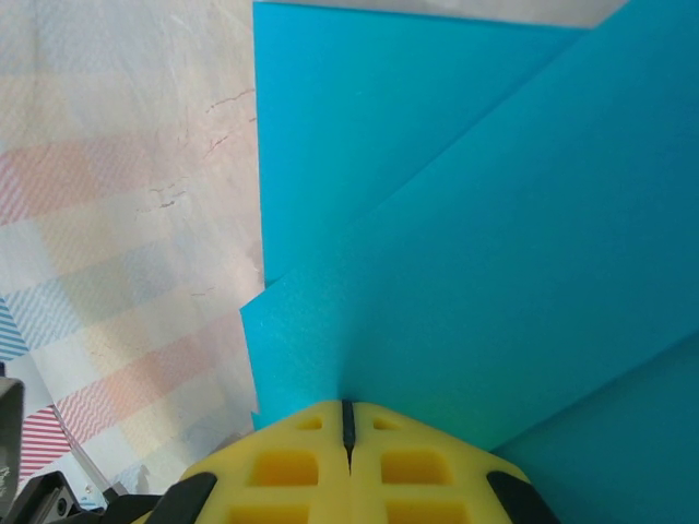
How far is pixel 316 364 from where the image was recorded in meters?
0.095

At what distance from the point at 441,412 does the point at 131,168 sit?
0.355ft

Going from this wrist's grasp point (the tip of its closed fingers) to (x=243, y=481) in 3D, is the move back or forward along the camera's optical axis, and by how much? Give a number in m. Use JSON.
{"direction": "back", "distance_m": 0.032}

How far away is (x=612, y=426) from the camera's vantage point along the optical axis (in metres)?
0.055

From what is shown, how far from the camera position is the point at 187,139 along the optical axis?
0.099 metres

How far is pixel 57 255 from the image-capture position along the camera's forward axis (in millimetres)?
232

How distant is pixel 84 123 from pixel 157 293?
0.195 ft

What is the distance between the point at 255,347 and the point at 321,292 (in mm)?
37

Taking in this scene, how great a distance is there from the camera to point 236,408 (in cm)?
14.0

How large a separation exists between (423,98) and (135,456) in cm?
32.8

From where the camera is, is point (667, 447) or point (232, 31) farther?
point (232, 31)

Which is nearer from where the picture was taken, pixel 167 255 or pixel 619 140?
pixel 619 140

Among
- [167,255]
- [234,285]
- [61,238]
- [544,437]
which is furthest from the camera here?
[61,238]

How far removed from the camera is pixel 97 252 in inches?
7.04

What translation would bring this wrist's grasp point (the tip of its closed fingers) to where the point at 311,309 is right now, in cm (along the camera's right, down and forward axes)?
(-0.8, -2.6, -0.4)

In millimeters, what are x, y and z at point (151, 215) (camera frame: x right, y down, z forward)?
(-58, -14, 128)

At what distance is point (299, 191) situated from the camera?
0.258 feet

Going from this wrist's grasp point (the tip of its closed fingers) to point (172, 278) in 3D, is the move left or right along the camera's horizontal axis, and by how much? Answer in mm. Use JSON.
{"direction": "left", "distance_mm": 56}

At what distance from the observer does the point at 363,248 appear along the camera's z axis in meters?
0.073

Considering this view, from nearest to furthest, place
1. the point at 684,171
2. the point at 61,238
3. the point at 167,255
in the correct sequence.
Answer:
the point at 684,171
the point at 167,255
the point at 61,238

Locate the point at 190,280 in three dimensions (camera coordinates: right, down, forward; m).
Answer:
(-0.045, 0.005, 0.126)

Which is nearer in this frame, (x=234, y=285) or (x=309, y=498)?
(x=309, y=498)

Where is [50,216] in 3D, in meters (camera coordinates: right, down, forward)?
(-0.145, -0.023, 0.210)

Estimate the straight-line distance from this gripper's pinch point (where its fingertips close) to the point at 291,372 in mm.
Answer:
20

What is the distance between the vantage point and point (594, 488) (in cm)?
6.0

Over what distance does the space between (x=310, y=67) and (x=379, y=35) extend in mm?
14

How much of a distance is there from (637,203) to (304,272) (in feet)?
0.186
